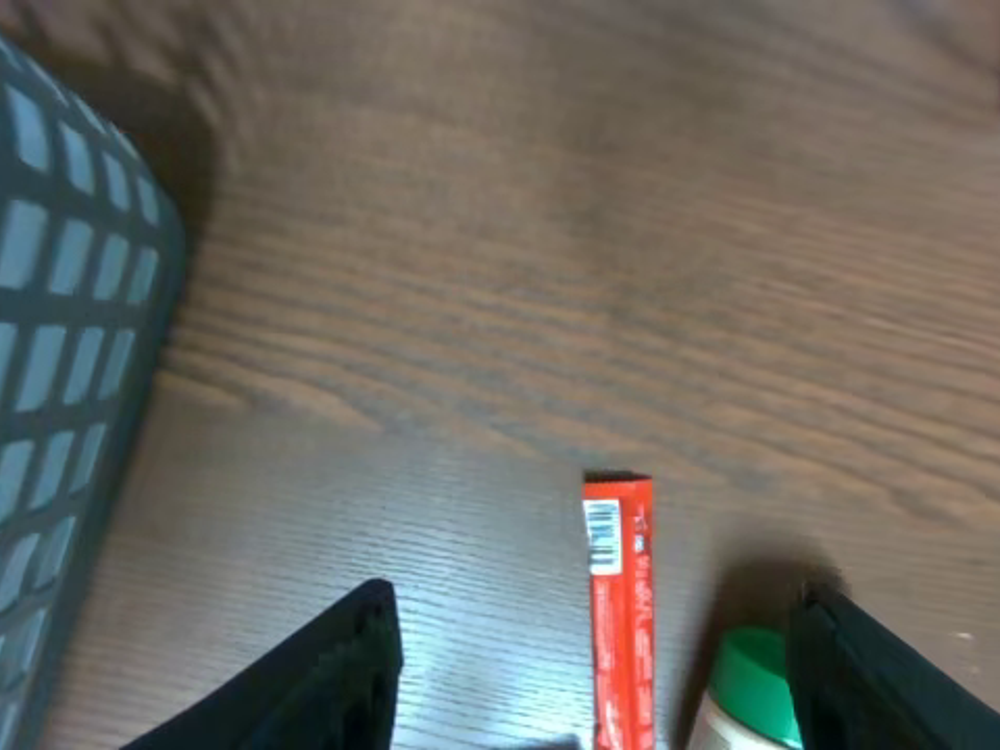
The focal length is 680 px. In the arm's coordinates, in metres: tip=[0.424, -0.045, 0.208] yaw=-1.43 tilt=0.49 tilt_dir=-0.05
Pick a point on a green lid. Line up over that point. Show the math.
Green lid: at (748, 688)
Going straight down, the gripper lands at: (541, 458)
Offset right in the image ~ 0.081 m
Offset up in the image ~ -0.085 m
Image right, in the arm's axes = (cos(yaw), sin(yaw)) = (cos(-1.43), sin(-1.43)) = (0.140, -0.990)
Image up, in the arm's axes = (-sin(yaw), cos(yaw)) = (0.990, 0.140)
Move = offset right * image right + offset up * image up = 0.081 * (0.140, -0.990) + (-0.085) * (0.990, 0.140) = (-0.073, -0.092) m
Goal = tip + move = (0.424, -0.045) + (-0.073, -0.092) = (0.351, -0.137) m
Distance to move = sqrt((-0.073)**2 + (-0.092)**2) = 0.117 m
Lined up before moving (within 0.02 m)? 0.117 >= 0.02, so no
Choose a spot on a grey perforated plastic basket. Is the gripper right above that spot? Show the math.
Grey perforated plastic basket: at (51, 236)
Going straight down, the gripper lands at: (541, 458)
Offset right in the image ~ -0.138 m
Offset up in the image ~ 0.072 m
Image right, in the arm's axes = (cos(yaw), sin(yaw)) = (cos(-1.43), sin(-1.43)) = (0.140, -0.990)
Image up, in the arm's axes = (-sin(yaw), cos(yaw)) = (0.990, 0.140)
Move = offset right * image right + offset up * image up = -0.138 * (0.140, -0.990) + 0.072 * (0.990, 0.140) = (0.052, 0.147) m
Goal = tip + move = (0.424, -0.045) + (0.052, 0.147) = (0.476, 0.102) m
Distance to move = sqrt(0.052**2 + 0.147**2) = 0.156 m
Lined up (within 0.02 m)? 0.156 >= 0.02, so no
